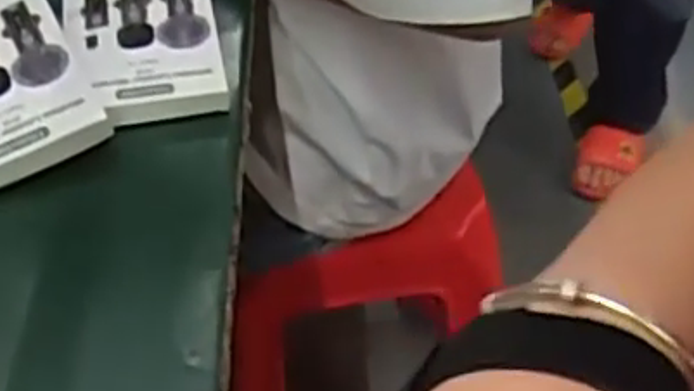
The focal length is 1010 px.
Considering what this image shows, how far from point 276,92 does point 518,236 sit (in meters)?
0.887

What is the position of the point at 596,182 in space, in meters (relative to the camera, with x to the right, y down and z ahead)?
(0.396, -0.022, 1.630)

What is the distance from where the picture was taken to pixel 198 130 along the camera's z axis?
2.120 feet

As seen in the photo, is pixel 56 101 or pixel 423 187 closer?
pixel 56 101

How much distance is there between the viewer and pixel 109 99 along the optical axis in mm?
616

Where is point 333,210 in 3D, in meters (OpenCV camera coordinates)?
(-0.012, 0.012, 0.877)

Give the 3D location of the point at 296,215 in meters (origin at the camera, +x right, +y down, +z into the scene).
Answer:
(-0.043, 0.017, 0.872)

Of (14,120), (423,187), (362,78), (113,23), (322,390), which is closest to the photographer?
(14,120)

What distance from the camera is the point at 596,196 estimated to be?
5.345ft

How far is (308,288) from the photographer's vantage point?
95.1 centimetres

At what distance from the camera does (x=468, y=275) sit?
1005 millimetres

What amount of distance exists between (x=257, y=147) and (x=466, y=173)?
0.225 m

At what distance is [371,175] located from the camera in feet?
2.696

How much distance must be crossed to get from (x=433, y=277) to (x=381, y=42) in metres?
0.304

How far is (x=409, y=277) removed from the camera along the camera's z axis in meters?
0.986

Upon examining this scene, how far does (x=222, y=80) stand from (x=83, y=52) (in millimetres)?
92

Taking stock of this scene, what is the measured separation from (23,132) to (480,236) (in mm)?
539

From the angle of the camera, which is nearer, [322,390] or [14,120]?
[14,120]

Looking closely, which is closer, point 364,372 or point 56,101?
point 56,101

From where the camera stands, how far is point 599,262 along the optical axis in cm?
32.9

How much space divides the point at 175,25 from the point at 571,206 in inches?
45.85

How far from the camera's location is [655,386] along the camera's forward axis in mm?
245

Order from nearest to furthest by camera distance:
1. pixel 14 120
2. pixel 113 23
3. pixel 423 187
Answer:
1. pixel 14 120
2. pixel 113 23
3. pixel 423 187
